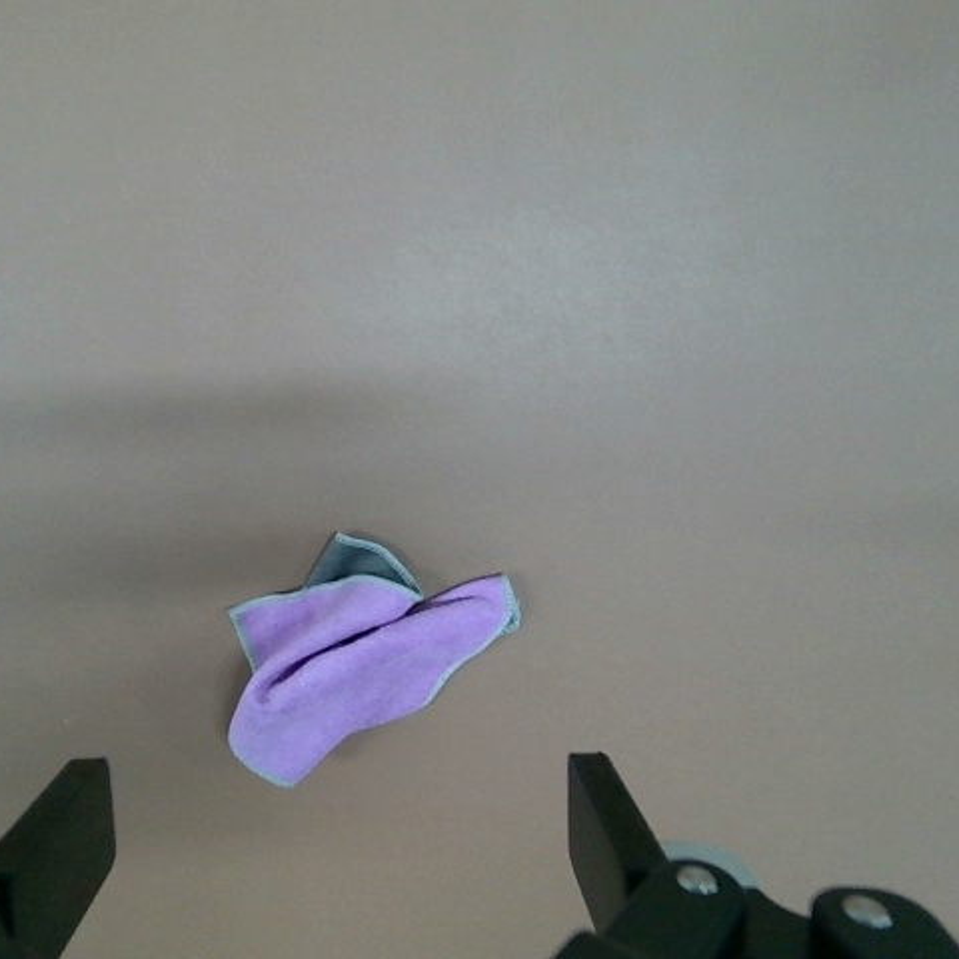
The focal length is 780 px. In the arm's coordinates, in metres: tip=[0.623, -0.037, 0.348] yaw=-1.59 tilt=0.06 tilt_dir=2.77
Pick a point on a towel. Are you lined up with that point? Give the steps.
Towel: at (342, 686)
Going straight down, the gripper lands at: (383, 481)
Offset right in the picture ≈ -0.026 m
Offset up in the picture ≈ -0.123 m
Picture right, in the arm's axes = (cos(yaw), sin(yaw)) = (cos(-1.59), sin(-1.59)) = (-0.019, -1.000)
Picture up, in the arm's axes = (-sin(yaw), cos(yaw)) = (1.000, -0.019)
Move = offset right × picture right + offset up × picture up = -0.026 × (-0.019, -1.000) + (-0.123) × (1.000, -0.019) = (-0.123, 0.028) m
Goal = tip + move = (0.623, -0.037) + (-0.123, 0.028) = (0.500, -0.009) m
Distance to move = √((-0.123)² + 0.028²) = 0.126 m
Lined up (within 0.02 m)? 0.126 ≥ 0.02, so no
